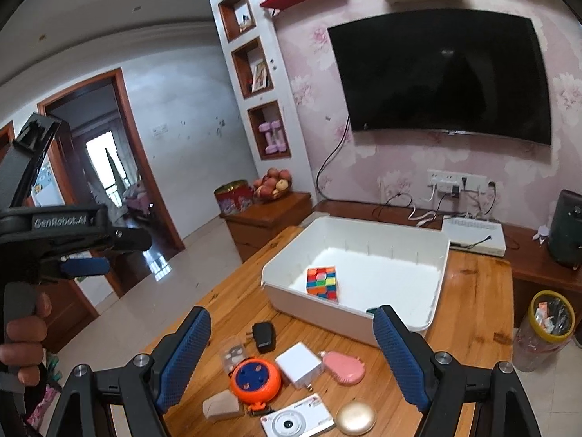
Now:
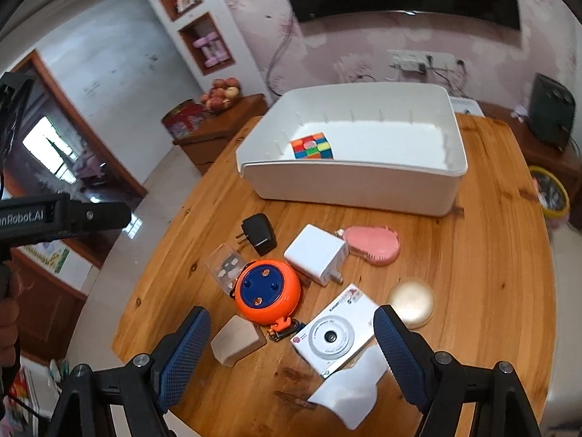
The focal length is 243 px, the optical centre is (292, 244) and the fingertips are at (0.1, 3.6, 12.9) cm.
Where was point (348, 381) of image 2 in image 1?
out of view
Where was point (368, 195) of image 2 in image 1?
[352, 331]
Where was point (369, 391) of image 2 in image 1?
out of view
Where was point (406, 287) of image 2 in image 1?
[356, 406]
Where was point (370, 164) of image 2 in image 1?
[353, 312]
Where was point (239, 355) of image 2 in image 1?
[221, 417]
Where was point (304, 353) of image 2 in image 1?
[267, 430]
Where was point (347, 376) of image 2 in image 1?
out of view
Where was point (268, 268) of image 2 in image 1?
[260, 366]
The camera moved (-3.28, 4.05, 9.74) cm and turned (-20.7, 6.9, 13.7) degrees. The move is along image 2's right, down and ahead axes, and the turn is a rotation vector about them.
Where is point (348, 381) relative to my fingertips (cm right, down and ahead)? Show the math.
Match in image 1: out of view, so can't triangulate
Depth ≈ 19.0 cm
Right of the camera ≈ 5.1 cm
Down from the camera ≈ 12.5 cm
Offset = (right, down, depth) - fingertips = (5.1, 12.5, 19.0) - (0.1, 3.6, 12.9) = (5.0, 8.9, 6.1) cm
Is that point where the fingertips would close? no
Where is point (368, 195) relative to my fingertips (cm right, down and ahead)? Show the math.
Match in image 1: (352, 331)
Lens distortion: small
Without the rotation = (352, 331) rotated by (20.7, -6.9, -13.7) degrees = (327, 228)
Parallax in x = 327 - 368 = -41 px
Pixels from centre = 327 - 292 = 35 px
Depth = (focal length · move right - pixels from centre · move ahead) / parallax = (243 · (-3.28) - 35 · 9.74) / (-41) = (-797.04 - 340.9) / (-41) = -1137.94 / (-41) = 27.8 cm
Right of the camera ≈ 9.1 cm
Down from the camera ≈ -5.8 cm
Offset = (right, down, depth) - fingertips = (9.1, -5.8, 27.8) - (0.1, 3.6, 12.9) = (9.0, -9.4, 14.9) cm
Is that point where the fingertips would close? no
